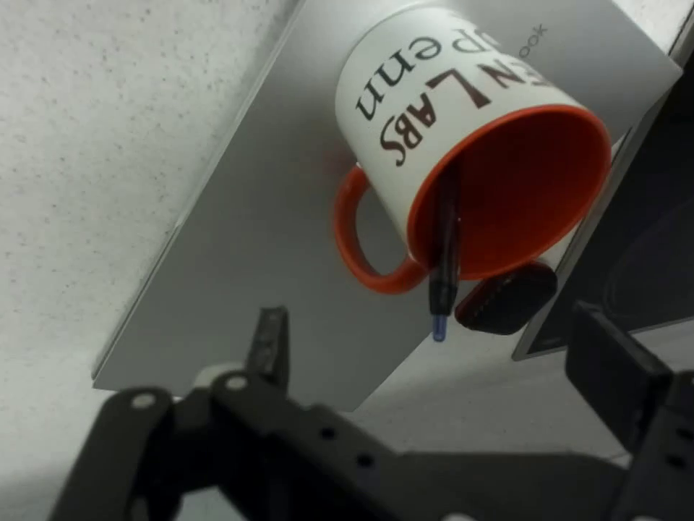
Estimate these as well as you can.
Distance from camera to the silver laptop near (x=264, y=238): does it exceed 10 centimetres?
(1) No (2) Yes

2

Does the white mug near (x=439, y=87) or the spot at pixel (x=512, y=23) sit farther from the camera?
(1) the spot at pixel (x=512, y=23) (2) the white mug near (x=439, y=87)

1

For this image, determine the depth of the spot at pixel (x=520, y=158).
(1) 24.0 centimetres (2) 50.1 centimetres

1

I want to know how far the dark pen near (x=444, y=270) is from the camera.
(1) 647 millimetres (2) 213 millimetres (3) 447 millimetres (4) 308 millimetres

2

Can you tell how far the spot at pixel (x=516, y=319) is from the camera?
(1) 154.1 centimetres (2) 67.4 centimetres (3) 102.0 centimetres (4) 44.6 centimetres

4

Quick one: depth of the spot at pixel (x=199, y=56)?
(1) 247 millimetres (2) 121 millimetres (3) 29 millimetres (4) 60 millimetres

1

